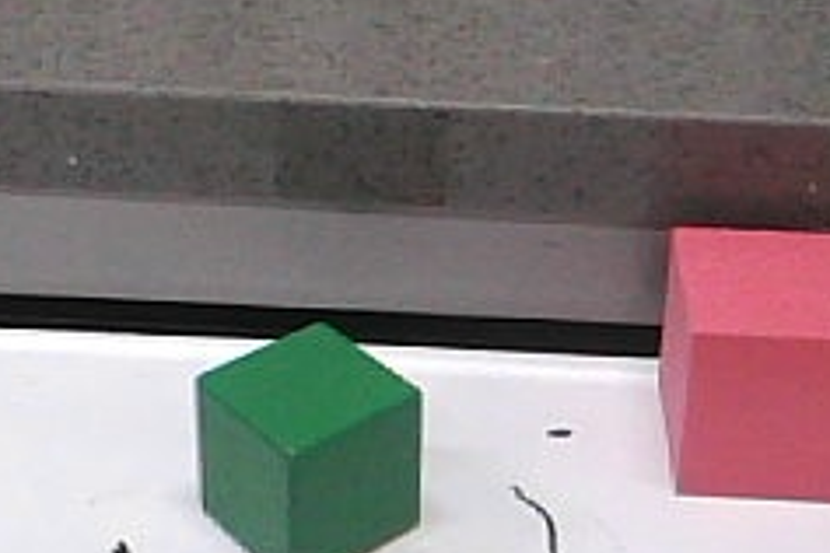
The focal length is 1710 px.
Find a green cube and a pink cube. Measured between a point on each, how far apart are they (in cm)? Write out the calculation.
Green cube: pixel (313, 428), depth ≈ 47.6 cm
Pink cube: pixel (779, 358), depth ≈ 49.9 cm
Difference across the image ≈ 13.6 cm
Depth difference = 49.9 - 47.6 = 2.3 cm
Straight-line distance = sqrt(difference across the image^2 + depth difference^2) = sqrt(13.6^2 + 2.3^2) = 13.8 cm
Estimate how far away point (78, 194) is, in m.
0.583
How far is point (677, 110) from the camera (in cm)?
55.0
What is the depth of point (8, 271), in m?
0.603
